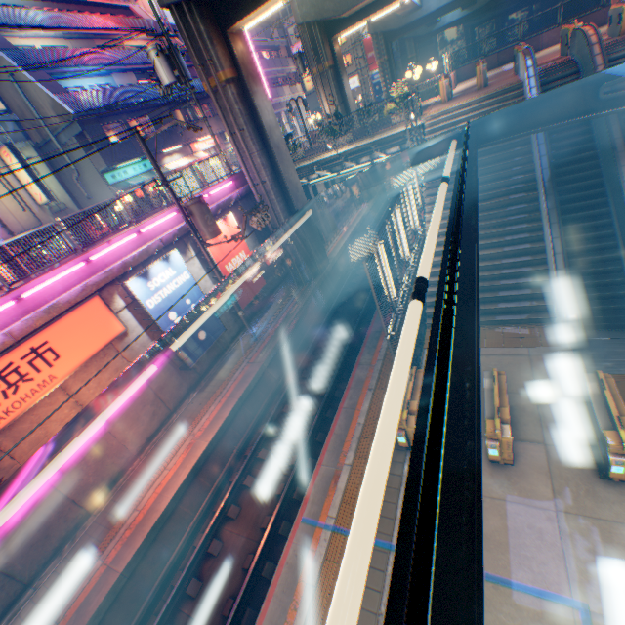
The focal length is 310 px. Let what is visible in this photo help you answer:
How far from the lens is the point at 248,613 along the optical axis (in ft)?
25.2

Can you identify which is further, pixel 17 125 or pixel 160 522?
pixel 17 125

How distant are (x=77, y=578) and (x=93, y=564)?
435 millimetres

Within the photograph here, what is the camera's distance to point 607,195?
10.5 metres

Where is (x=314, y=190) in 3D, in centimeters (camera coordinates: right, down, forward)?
(19, -940, 2416)

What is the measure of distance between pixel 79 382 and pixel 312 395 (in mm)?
8329

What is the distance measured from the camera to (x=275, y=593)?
22.6 feet

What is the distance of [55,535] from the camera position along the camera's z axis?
955cm

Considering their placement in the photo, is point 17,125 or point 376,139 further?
point 17,125

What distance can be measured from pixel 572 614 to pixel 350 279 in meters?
16.7

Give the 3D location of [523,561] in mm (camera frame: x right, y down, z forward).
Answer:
(3975, 4672, 5875)

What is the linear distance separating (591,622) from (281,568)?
18.8 feet

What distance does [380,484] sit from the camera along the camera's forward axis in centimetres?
109

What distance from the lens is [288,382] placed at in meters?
14.4

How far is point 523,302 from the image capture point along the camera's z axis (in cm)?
1066

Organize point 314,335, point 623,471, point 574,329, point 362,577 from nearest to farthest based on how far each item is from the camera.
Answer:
point 362,577, point 623,471, point 574,329, point 314,335

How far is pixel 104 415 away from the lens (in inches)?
117

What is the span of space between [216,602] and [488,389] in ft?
29.5

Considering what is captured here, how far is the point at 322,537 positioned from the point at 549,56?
1031 inches

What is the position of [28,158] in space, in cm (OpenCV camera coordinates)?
(-1793, -972, 1975)

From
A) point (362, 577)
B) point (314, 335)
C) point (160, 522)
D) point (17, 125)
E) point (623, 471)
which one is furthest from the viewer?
point (17, 125)

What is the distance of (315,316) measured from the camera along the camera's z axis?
17797mm
